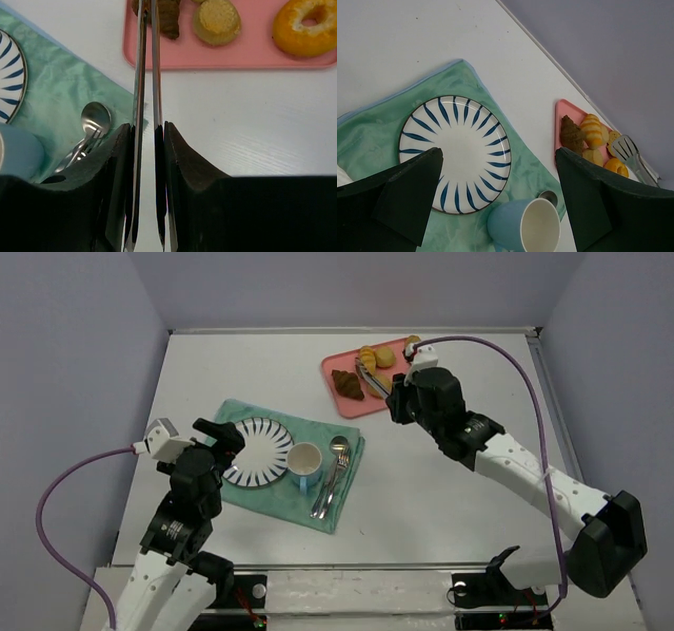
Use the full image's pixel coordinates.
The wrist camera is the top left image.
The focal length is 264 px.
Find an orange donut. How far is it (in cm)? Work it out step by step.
Pixel: (312, 14)
Edge pixels: (288, 1), (335, 47)
Size in pixels = √((335 − 288)² + (47 − 1)²) = 66 px
Actual size ≈ 8.3 cm
Distance from the camera = focal length × actual size ÷ size in pixels = 264 × 8.3 ÷ 66 = 33.2 cm
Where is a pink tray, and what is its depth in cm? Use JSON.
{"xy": [256, 49], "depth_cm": 36.5}
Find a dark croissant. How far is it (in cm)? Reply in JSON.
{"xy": [165, 2], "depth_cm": 35.6}
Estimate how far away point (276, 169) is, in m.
0.32
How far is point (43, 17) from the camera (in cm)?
42.4
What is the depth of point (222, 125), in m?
0.35
